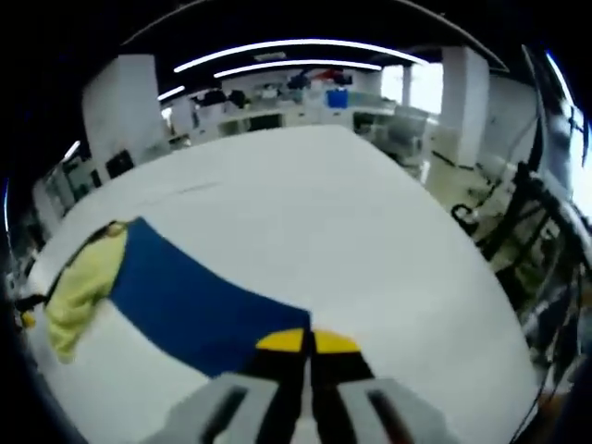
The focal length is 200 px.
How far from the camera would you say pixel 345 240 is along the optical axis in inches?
9.70

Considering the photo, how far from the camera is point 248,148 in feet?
2.032

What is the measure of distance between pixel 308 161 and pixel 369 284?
372mm

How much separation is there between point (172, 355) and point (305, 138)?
0.742 meters

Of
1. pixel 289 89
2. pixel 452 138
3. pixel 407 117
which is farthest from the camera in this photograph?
pixel 289 89

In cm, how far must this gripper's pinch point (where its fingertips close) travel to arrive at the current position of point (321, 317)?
4.8

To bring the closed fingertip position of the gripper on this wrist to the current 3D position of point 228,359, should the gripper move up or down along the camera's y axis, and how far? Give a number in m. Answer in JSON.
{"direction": "down", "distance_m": 0.044}

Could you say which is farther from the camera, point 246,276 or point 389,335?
point 246,276

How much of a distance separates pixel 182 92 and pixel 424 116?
5389mm

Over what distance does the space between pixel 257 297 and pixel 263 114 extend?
2.479 m

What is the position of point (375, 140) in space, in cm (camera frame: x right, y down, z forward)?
(86.0, -120.3, 203.0)

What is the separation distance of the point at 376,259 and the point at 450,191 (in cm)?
269.8

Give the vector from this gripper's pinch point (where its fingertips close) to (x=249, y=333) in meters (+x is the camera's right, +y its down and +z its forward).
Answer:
(-0.059, 0.027, 0.023)

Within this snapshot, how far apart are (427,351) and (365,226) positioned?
18.6 cm

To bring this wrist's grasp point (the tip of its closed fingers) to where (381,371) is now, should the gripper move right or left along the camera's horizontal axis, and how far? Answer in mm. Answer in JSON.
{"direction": "right", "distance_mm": 54}

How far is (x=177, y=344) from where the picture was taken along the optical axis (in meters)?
0.144

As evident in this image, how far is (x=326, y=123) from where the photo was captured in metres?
1.983

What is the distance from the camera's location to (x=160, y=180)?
0.511m

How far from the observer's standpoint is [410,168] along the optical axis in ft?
6.574

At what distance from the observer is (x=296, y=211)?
30.1 cm

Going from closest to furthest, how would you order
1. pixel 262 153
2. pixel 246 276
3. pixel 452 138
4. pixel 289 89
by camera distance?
pixel 246 276 → pixel 262 153 → pixel 452 138 → pixel 289 89

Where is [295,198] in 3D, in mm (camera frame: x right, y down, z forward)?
(-15, -70, 330)

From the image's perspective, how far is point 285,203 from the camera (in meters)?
0.319

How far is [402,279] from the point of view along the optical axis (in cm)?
19.5

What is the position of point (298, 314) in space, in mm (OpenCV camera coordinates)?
(-6, 72, 174)

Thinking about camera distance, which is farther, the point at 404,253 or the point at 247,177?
the point at 247,177

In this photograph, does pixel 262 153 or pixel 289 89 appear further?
pixel 289 89
